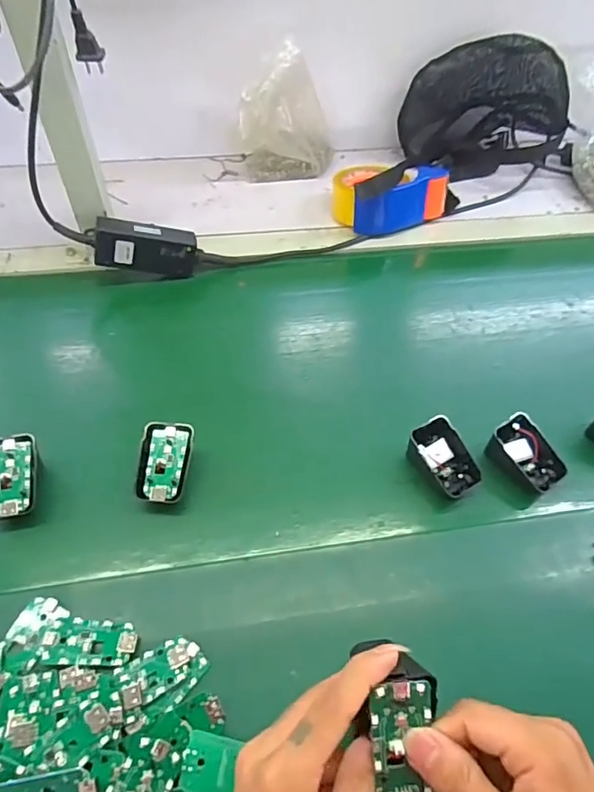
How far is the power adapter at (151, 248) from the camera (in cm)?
59.8
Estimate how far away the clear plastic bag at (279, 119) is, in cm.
73.3
